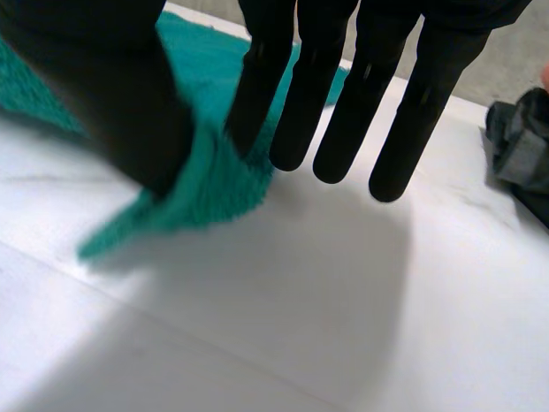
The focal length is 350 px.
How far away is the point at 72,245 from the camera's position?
10.7 centimetres

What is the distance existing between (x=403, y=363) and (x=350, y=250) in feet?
0.160

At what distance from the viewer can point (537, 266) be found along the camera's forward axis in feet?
0.553

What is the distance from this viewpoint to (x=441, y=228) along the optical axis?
17.5 centimetres

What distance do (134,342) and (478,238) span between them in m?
0.166

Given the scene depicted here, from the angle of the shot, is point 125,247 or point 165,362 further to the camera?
point 125,247

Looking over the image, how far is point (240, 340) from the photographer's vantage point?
9.6cm

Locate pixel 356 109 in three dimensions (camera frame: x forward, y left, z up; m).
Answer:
(0.129, -0.030, 0.036)

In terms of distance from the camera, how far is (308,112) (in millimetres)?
134

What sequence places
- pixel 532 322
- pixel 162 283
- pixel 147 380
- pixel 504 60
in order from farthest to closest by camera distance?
1. pixel 504 60
2. pixel 532 322
3. pixel 162 283
4. pixel 147 380

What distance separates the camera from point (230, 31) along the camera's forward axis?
52.7 centimetres

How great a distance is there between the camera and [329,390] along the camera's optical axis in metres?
0.091

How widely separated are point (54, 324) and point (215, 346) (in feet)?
0.135

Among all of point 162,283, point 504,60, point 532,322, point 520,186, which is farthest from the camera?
point 504,60

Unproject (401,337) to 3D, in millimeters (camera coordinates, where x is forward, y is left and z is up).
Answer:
(112, -41, -42)

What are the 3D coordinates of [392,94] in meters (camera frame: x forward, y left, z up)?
(0.411, -0.140, 0.132)

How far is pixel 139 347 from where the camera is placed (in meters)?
0.088

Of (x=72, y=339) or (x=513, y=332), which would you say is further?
(x=513, y=332)

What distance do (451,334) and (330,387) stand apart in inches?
2.06

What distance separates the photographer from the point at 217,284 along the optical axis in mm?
110

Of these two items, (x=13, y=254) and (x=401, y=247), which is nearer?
(x=13, y=254)

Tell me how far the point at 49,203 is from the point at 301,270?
90 mm

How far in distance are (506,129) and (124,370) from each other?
0.950ft
